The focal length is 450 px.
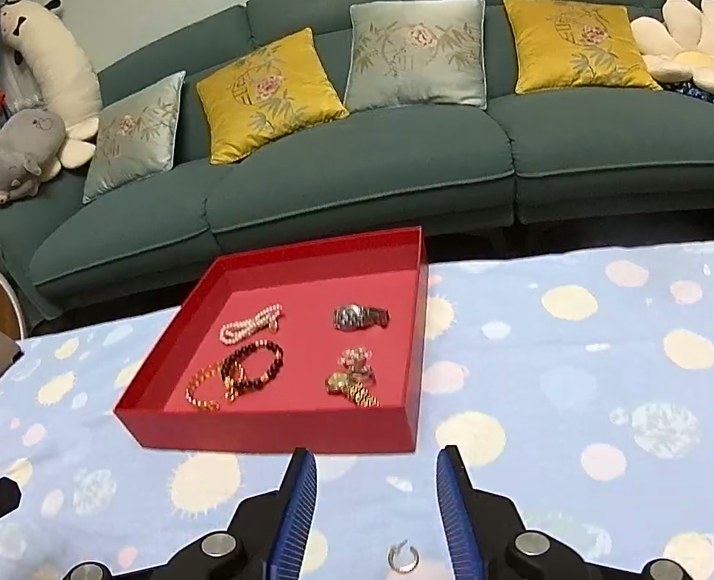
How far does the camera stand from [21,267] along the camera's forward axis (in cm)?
117.6

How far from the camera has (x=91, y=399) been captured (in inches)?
16.89

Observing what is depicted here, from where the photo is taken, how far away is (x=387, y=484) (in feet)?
0.886

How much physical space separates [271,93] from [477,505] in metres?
1.353

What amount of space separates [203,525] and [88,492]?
13.7 cm

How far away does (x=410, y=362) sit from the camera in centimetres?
29.5

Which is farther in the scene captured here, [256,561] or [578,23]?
[578,23]

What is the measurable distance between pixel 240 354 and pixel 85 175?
147.3 centimetres

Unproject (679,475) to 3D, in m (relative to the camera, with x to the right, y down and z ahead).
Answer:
(0.199, 0.109, 0.210)

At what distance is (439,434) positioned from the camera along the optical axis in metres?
0.294

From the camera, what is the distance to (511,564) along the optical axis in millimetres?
66

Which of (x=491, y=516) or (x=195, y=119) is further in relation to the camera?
(x=195, y=119)

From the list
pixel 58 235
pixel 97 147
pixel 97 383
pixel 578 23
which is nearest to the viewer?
pixel 97 383

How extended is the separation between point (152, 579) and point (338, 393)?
0.291 m

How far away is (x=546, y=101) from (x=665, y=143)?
32.0 cm

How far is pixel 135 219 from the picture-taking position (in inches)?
43.07

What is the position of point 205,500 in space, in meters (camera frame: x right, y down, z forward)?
(-0.112, 0.148, 0.289)

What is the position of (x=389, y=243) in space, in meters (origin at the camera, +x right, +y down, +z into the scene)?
(0.033, -0.048, 0.469)

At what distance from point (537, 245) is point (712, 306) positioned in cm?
77.6

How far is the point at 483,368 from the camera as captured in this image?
0.336 m

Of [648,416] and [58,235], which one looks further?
[58,235]

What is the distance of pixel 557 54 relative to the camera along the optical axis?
1069mm

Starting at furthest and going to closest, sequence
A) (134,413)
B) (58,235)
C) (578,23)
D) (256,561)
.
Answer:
(58,235), (578,23), (134,413), (256,561)
